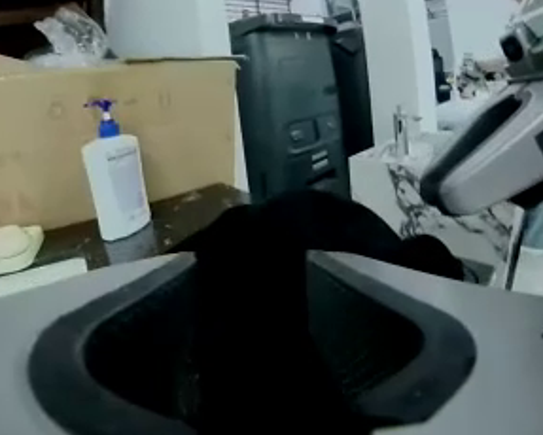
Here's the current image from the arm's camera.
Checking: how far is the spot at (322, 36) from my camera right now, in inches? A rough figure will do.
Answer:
I'd say 42 in.
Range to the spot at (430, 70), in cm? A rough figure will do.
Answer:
About 110 cm.
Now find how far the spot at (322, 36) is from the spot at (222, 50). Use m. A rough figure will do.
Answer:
It comes to 0.60 m.
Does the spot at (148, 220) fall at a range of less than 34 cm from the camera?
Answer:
no
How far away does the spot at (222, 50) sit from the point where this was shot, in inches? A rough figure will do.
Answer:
Approximately 28 in.
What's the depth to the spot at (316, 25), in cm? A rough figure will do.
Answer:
It's 99 cm away.
